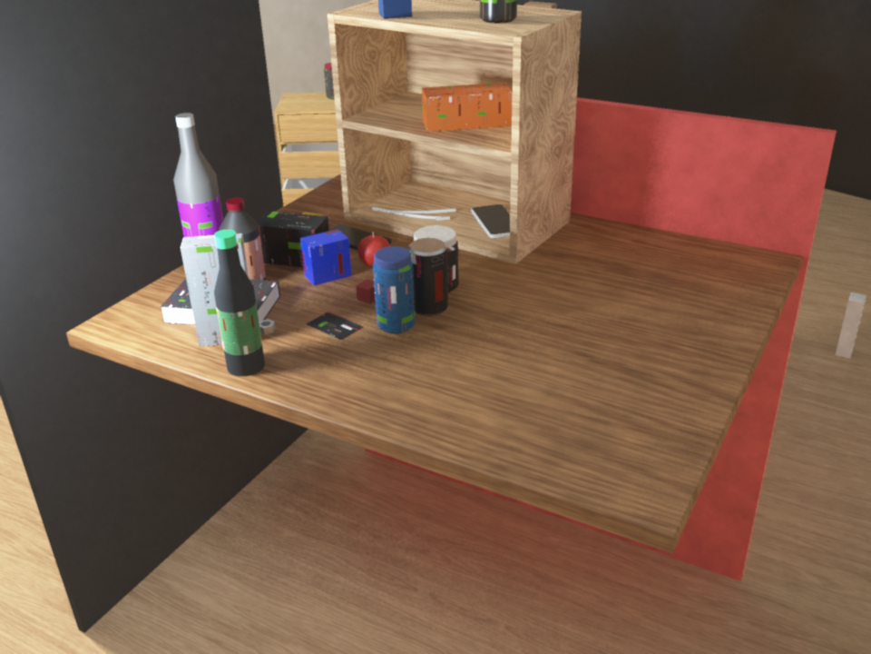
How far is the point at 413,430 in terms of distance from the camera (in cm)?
127.0

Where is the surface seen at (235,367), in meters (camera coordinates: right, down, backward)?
(-0.312, 0.063, -1.392)

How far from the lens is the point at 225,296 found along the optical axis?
1.33 meters

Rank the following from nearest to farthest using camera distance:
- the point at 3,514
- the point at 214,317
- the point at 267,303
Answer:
the point at 214,317 → the point at 267,303 → the point at 3,514

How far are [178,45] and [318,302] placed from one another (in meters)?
0.71

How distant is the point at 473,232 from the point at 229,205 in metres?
0.49

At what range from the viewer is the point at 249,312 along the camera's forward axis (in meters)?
1.35

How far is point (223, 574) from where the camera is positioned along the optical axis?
2208 millimetres

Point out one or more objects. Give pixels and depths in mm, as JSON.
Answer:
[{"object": "box", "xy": [288, 235], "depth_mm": 1692}, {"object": "bottle", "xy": [196, 184], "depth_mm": 1601}]

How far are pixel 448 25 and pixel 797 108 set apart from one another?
10.199 feet

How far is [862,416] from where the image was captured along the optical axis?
8.837 ft

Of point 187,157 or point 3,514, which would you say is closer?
point 187,157

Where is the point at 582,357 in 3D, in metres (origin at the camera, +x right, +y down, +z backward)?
(0.235, 0.048, -1.422)

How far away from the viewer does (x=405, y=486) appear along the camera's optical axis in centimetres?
247.3

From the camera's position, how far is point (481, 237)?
5.846ft

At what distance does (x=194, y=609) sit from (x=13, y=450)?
0.93 meters

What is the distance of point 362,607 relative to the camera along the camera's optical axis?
2108mm
